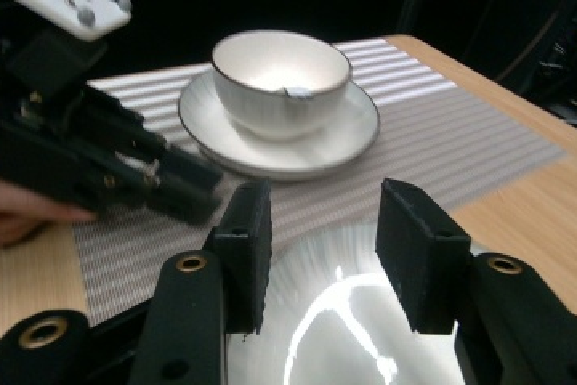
Query: I'm about to grab the bowl located at (282,71). How wide is it?
A) 2.7cm
B) 6.5cm
C) 4.2cm
D) 10.0cm
Result: D
Query: Straight-line distance, the bowl located at (282,71) to the saucer located at (297,159)?
A) 9.3cm
B) 13.3cm
C) 18.9cm
Result: A
